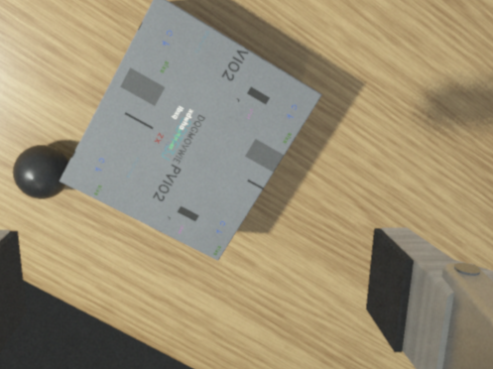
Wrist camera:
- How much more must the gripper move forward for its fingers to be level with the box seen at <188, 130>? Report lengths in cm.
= 20.1
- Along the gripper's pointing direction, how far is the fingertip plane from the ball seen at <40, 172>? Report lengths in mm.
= 215
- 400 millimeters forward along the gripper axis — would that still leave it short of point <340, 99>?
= no
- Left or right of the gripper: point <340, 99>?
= right
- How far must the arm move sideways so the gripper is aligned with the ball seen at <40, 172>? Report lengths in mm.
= 116 left
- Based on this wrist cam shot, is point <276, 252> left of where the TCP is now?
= no
